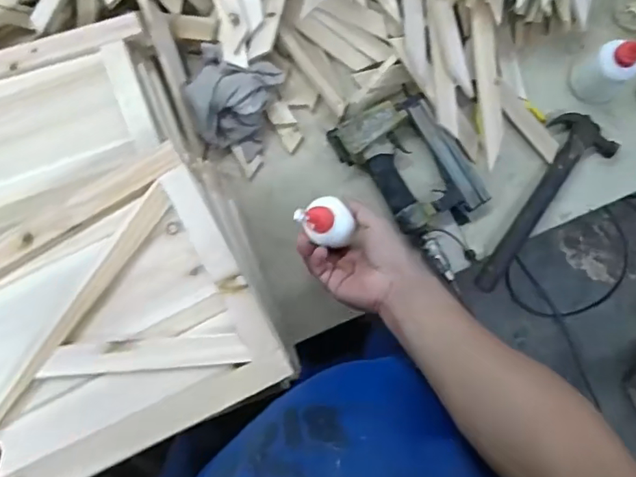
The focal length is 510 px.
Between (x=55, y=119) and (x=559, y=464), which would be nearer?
(x=559, y=464)

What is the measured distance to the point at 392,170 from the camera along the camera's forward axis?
648mm

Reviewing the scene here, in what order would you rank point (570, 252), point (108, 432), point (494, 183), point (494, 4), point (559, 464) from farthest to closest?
point (570, 252)
point (494, 183)
point (494, 4)
point (108, 432)
point (559, 464)

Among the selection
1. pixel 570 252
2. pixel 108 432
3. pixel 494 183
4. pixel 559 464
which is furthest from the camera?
pixel 570 252

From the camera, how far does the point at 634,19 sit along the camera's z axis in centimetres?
62.7

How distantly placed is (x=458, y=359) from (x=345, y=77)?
16.40 inches

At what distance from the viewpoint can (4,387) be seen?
539mm

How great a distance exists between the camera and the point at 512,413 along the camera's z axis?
40.7 cm

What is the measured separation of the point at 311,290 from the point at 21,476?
0.34 metres

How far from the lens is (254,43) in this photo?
0.64m

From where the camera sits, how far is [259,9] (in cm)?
62.7

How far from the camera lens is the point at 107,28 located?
0.61 meters

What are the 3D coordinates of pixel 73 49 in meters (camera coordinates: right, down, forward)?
(-0.275, -0.222, 0.617)

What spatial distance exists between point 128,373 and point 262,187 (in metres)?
0.28

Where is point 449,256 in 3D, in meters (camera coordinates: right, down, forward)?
(0.178, 0.022, 0.663)

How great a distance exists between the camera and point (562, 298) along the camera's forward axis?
1.30 meters

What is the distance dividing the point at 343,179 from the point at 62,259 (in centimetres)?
33.1

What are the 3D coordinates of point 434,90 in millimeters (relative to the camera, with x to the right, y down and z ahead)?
(155, -196, 639)

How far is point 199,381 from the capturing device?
533 mm

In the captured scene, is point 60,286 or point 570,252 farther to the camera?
point 570,252

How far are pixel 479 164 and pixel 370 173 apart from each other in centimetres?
15.6

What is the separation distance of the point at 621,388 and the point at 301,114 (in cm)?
110.1

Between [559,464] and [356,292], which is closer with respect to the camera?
[559,464]
